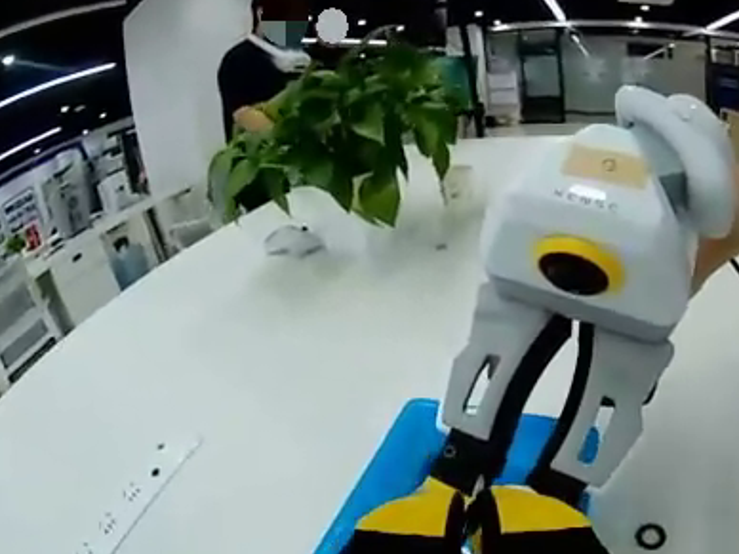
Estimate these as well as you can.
Query: From where this photo was taken, how far away is point (x=404, y=168) in millimetres? No need to be exact. Just the number.
Result: 563
Query: From where this photo was taken, how far away is point (x=640, y=178) in millimetres? No need to be exact. Just the number.
Result: 94
Query: From where this photo was taken, how far away is point (x=328, y=92) in millimetres? No need to be exact. Just the number.
Result: 528
Query: From where this photo was taken, how far away is point (x=709, y=44) in millimetres? No need to be exact. Just the number.
Result: 3574
Query: From where this photo was taken, how far away is point (x=517, y=73) in millimetres? No need to be exact. Just the number.
Result: 5509
Query: From where this photo was taken, how far away is point (x=459, y=341) in millimetres? No need to be exact. Just the number.
Result: 385
